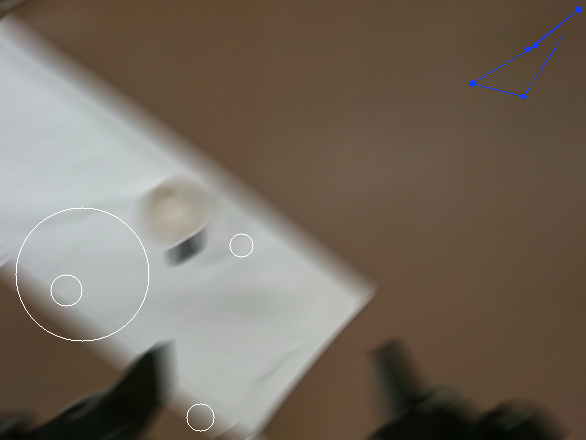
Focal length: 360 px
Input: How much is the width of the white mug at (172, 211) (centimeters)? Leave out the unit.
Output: 8.2
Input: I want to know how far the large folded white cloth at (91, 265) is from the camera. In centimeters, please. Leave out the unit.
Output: 50.4
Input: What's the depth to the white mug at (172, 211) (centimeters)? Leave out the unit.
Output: 48.2
